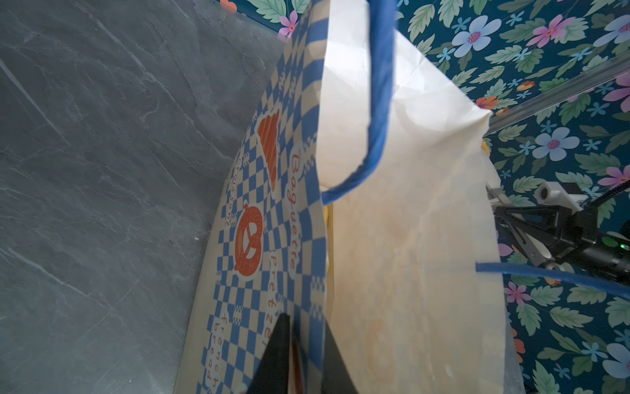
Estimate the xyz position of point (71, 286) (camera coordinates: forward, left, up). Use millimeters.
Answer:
(234, 248, -87)

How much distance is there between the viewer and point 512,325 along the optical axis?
26.00 inches

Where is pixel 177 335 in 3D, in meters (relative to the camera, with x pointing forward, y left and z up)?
(0.263, 0.152, -0.152)

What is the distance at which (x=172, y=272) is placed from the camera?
0.908 ft

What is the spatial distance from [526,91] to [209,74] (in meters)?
0.844

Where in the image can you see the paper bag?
(409, 205)

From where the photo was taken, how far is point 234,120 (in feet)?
1.222

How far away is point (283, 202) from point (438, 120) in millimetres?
146

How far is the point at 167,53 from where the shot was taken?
35.1cm

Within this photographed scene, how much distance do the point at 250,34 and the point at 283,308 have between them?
50.2cm

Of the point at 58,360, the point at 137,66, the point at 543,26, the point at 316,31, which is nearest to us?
the point at 316,31

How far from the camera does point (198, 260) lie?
293 millimetres

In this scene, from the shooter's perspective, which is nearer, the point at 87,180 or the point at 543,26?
the point at 87,180

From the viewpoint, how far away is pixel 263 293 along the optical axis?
112 mm

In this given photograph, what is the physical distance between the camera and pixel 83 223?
251 millimetres

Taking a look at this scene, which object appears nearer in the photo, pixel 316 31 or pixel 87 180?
pixel 316 31

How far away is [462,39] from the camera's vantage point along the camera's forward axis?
501mm

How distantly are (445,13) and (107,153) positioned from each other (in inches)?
25.27
